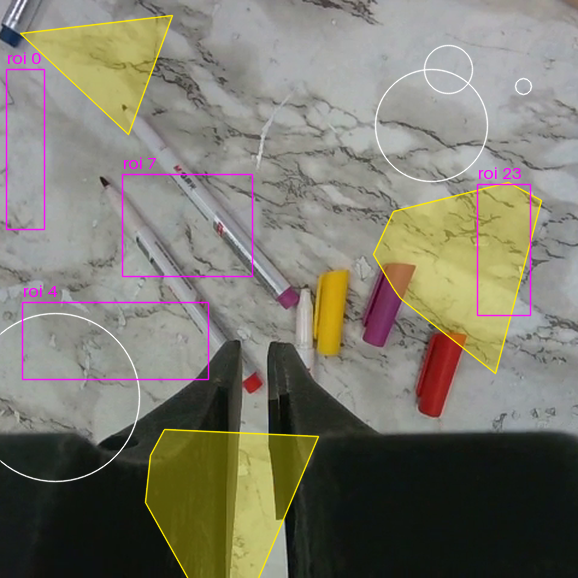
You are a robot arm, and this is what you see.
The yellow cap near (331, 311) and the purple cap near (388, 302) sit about 3 centimeters from each other.
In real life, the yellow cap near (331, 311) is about 4 centimeters long.
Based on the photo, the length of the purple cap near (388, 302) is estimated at 4 centimeters.
